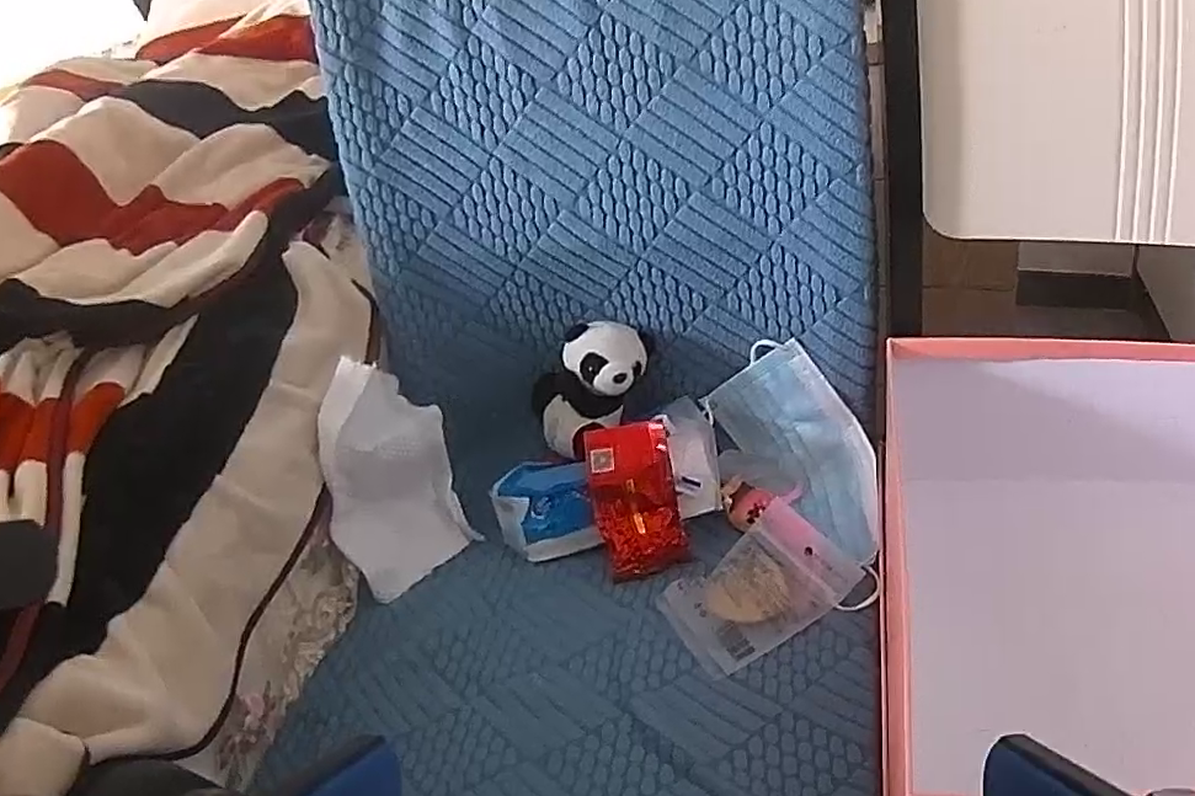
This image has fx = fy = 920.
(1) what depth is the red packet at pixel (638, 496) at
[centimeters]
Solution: 57.4 centimeters
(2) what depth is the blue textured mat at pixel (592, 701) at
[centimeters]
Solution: 53.8 centimeters
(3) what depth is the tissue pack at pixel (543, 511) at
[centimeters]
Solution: 59.1 centimeters
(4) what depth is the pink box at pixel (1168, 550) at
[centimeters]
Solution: 54.9 centimeters
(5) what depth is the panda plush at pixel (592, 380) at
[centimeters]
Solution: 58.4 centimeters
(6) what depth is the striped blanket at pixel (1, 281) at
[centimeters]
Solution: 52.6 centimeters
